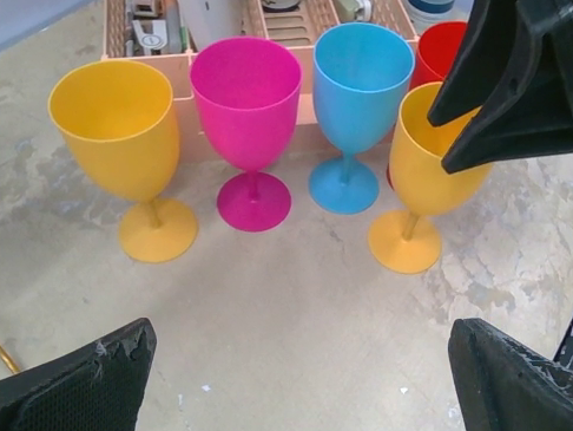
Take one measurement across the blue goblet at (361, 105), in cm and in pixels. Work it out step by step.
Actual span ≈ 18.3 cm
Endpoints: (358, 211), (365, 22)
Apparent span = √((365 - 358)² + (211 - 22)²) = 189 px
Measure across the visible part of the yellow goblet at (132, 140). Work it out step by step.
Actual span ≈ 18.0 cm
Endpoints: (90, 63), (189, 245)
Apparent span = √((189 - 90)² + (245 - 63)²) = 207 px
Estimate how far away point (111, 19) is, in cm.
54.6
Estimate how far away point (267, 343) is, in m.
0.44
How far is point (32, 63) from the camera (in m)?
0.60
